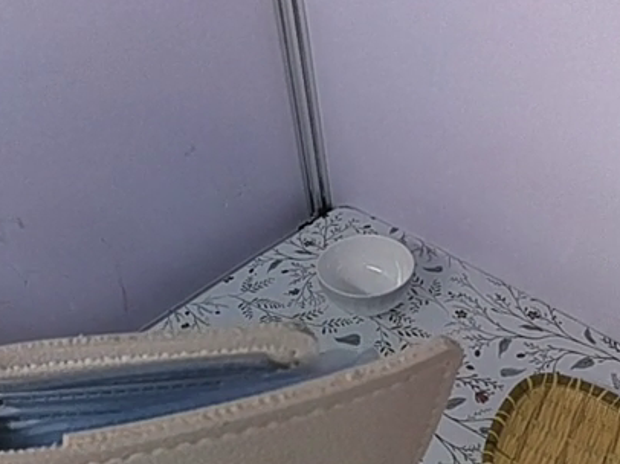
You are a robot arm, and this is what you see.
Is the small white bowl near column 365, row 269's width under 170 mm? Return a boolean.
True
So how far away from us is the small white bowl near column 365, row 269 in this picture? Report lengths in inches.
Approximately 26.3 in.
